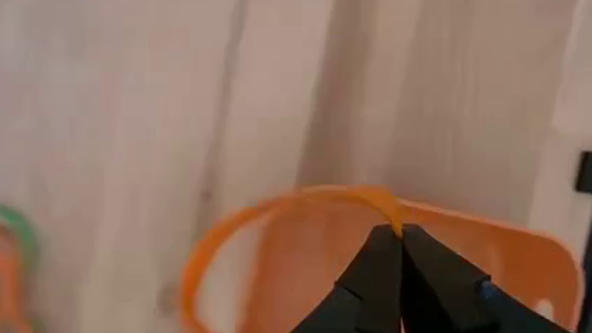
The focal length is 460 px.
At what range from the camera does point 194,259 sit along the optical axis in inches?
9.53

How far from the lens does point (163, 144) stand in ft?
0.776

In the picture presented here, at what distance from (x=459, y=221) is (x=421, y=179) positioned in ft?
0.102

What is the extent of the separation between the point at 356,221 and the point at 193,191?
0.086m

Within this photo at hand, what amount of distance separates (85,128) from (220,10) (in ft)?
0.286

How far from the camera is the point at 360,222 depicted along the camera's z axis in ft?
0.809

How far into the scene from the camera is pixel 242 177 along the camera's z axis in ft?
0.790

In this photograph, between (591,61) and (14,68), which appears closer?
(14,68)

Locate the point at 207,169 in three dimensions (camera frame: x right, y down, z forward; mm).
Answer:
(-44, 2, 239)

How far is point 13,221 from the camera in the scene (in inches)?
9.19

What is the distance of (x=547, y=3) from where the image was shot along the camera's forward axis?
0.811 ft

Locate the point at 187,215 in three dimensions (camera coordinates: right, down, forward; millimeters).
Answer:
(-54, 25, 240)

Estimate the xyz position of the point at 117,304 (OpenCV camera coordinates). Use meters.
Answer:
(-0.089, 0.070, 0.241)

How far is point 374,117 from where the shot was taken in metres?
0.244

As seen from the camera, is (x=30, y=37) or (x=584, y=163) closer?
(x=30, y=37)

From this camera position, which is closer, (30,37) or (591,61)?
(30,37)

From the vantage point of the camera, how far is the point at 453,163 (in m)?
0.250

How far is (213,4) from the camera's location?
0.764 feet

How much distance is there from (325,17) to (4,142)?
0.165m

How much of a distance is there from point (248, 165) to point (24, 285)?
0.122 m

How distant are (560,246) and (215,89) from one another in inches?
7.17
